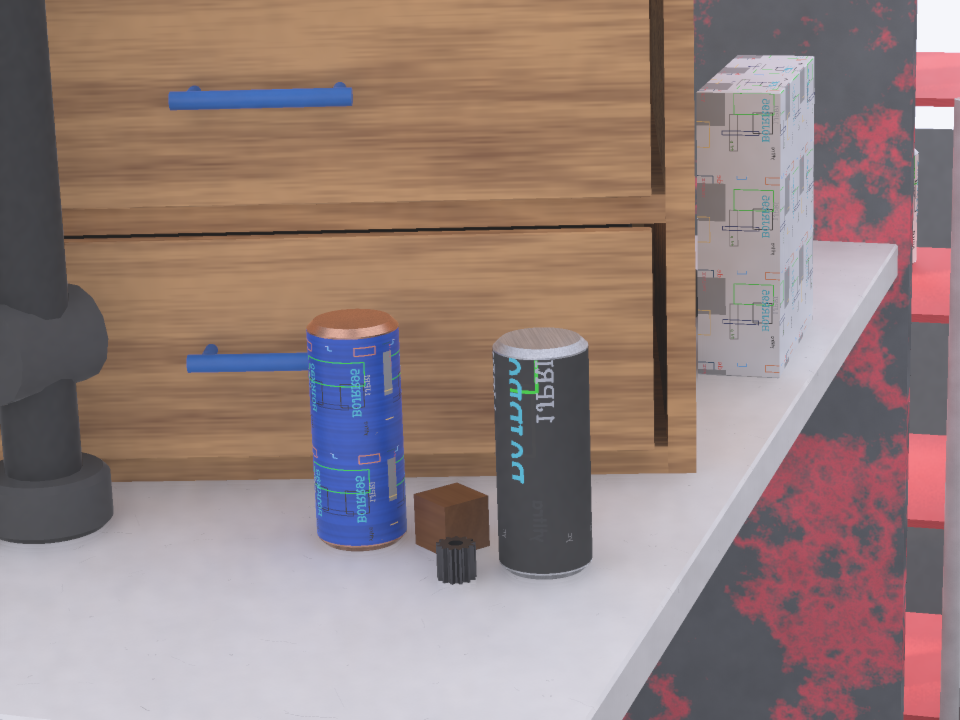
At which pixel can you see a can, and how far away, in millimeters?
[357, 429], 1366 millimeters

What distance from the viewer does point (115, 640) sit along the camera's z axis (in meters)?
1.27

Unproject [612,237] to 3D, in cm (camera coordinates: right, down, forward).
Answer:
(8.1, -7.4, 145.5)

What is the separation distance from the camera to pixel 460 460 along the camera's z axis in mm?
1511

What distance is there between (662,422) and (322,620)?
344 millimetres

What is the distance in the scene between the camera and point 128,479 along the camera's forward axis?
1.52 metres

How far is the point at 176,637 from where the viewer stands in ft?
4.18

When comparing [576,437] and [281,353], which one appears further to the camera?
[281,353]

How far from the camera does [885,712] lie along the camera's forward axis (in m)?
2.20

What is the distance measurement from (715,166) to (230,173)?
0.38 metres

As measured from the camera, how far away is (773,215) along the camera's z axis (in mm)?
1666

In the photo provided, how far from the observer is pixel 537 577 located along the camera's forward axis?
133.7 cm

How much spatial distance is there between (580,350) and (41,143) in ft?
1.10

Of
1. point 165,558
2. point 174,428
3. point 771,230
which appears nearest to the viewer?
point 165,558

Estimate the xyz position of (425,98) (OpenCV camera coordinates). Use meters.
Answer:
(-0.033, -0.157, 1.436)

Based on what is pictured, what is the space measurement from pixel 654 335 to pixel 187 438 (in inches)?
15.91

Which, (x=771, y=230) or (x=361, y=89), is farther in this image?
(x=771, y=230)

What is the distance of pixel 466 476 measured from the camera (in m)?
1.51
